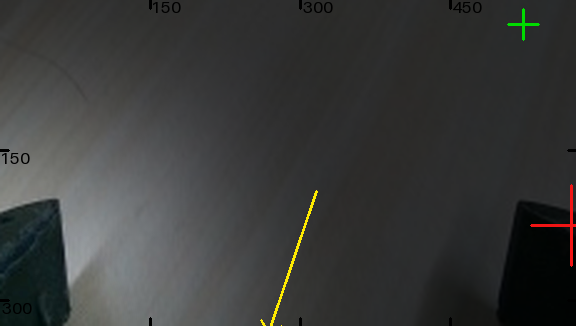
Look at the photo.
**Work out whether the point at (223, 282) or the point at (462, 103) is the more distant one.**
The point at (462, 103).

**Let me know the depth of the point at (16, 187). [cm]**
10.9 cm.

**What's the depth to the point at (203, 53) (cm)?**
13.2 cm.

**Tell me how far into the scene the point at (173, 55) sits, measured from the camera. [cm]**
13.1 cm.

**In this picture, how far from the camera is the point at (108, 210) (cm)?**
10.9 cm.

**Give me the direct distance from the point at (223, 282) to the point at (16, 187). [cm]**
4.9 cm.

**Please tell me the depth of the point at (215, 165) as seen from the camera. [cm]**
11.7 cm.

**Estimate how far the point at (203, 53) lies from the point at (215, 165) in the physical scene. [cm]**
3.1 cm.

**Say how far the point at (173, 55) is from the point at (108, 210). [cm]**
4.3 cm.

